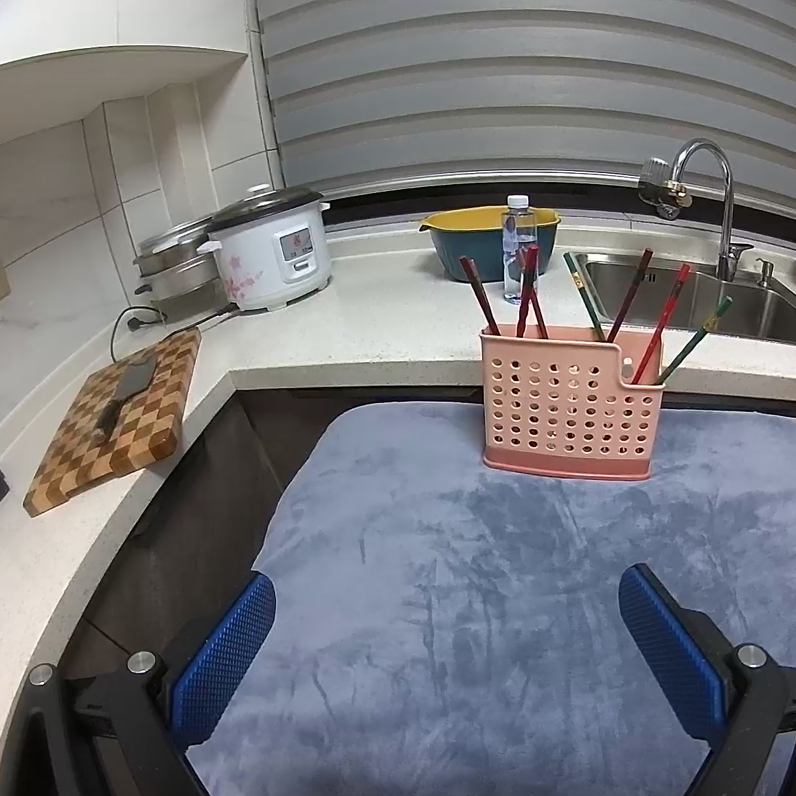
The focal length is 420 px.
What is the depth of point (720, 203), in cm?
81.6
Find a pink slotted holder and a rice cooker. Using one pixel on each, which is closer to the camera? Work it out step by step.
Pink slotted holder: at (562, 404), depth ≈ 40.0 cm
Rice cooker: at (268, 243), depth ≈ 68.3 cm
Compare the depths: 40.0 < 68.3
Closer to the camera: pink slotted holder
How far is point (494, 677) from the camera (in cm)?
28.0
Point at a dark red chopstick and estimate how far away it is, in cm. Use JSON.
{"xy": [673, 299], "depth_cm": 36.7}
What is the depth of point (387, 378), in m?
0.575
